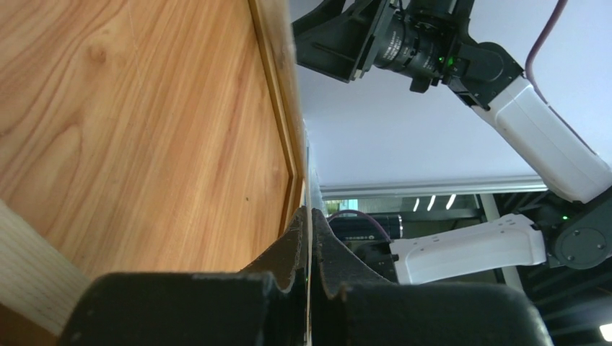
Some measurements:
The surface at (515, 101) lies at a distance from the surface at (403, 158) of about 15.2 inches.
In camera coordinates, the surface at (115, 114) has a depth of 5.0 inches.
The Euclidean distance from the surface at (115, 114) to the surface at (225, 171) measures 4.4 inches.
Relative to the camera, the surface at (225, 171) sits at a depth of 9.2 inches.
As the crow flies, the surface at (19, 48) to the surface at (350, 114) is 22.2 inches.
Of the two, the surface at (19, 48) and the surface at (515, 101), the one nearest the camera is the surface at (19, 48).
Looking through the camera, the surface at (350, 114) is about 24.6 inches away.
